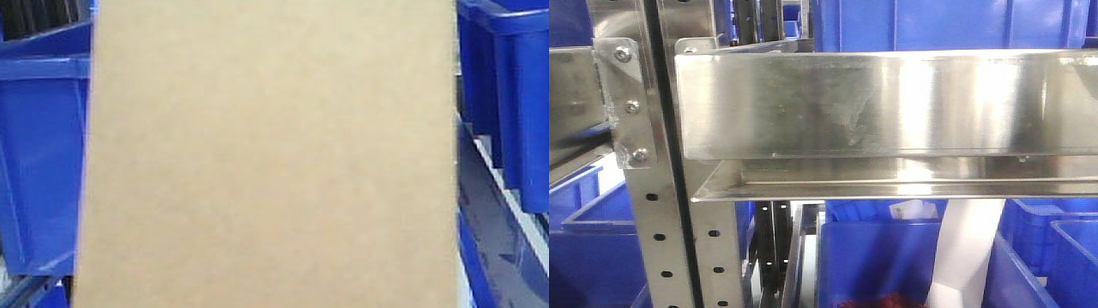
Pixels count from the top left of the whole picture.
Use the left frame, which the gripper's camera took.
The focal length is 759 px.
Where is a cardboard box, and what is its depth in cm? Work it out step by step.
Location: (261, 185)
Edge pixels: (83, 200), (455, 200)
Size in the image = 455 − 83 = 372 px
Real size ≈ 4.4 cm
Depth = focal length × real size ÷ size in the image = 759 × 4.4 ÷ 372 = 9.0 cm
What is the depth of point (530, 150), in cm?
61.9
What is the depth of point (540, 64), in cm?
59.3
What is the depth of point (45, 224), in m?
0.60
